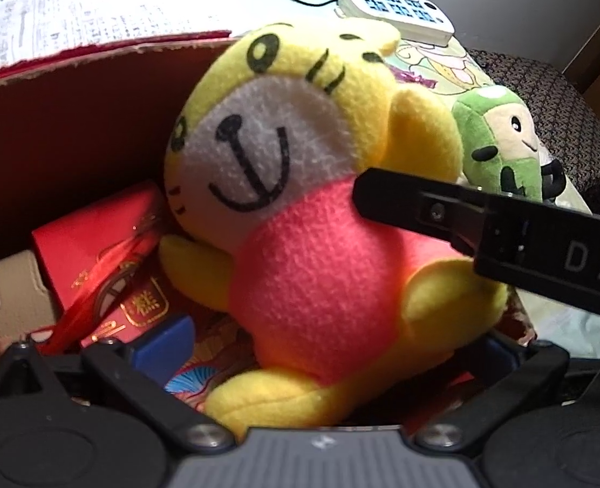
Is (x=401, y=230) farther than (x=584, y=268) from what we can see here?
Yes

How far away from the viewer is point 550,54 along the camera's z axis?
103.1 centimetres

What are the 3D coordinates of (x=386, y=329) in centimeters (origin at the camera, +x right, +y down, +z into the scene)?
(2.8, 2.9, 12.9)

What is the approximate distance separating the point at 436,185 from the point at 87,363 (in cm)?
10.7

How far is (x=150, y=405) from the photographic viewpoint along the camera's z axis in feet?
0.235

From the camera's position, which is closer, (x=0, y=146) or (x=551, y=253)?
(x=551, y=253)

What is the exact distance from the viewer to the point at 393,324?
12.9 centimetres

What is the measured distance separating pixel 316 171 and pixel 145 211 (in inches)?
4.49

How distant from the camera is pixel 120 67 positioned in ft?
0.527

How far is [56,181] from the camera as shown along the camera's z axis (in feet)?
0.622

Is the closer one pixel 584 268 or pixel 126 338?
pixel 584 268

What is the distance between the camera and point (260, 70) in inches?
5.69

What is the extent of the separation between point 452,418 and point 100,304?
0.516 feet

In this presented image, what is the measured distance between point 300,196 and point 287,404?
75mm

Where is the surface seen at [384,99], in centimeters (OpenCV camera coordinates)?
(3.0, -5.2, 13.6)

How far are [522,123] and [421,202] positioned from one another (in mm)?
223

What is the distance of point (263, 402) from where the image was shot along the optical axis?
0.137 meters

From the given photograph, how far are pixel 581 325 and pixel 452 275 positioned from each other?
327 mm

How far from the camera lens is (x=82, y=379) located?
0.289 feet

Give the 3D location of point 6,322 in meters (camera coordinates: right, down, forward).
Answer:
(-0.153, 0.043, 0.165)

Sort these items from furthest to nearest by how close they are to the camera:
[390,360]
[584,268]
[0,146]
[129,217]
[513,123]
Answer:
[513,123]
[129,217]
[0,146]
[390,360]
[584,268]

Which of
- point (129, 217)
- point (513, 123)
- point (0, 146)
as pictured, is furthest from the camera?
point (513, 123)

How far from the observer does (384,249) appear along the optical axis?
133 millimetres
